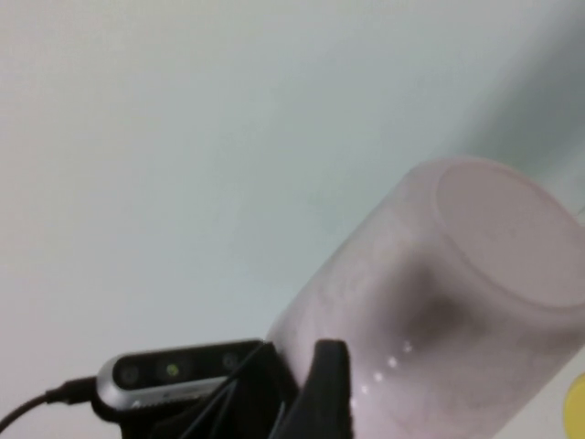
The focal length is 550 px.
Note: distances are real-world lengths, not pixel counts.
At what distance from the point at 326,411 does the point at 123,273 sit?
0.375 metres

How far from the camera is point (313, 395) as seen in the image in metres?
0.094

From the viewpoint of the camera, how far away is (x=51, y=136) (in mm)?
367

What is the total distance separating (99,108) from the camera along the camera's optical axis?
357 millimetres

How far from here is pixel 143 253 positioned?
16.91 inches

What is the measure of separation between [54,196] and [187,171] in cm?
9.7

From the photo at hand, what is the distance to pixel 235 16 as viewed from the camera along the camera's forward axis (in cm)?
32.9

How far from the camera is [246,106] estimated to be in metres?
0.360

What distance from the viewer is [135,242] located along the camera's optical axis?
0.423 metres

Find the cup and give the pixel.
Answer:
[440, 294]

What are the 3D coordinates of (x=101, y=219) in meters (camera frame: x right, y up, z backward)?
(-0.135, 0.005, -0.408)

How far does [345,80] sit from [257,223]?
126mm

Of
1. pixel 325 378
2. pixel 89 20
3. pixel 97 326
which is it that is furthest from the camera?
pixel 97 326

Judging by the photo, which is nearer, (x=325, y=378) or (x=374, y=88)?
(x=325, y=378)

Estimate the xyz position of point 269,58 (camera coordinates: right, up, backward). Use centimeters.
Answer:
(-1.0, 10.4, -34.3)

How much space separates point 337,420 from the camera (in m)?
0.088

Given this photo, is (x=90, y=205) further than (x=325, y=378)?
Yes

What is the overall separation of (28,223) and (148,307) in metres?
0.114
